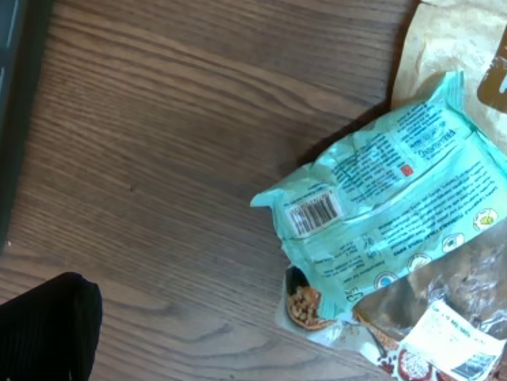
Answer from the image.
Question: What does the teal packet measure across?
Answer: Around 7 cm, I'd say.

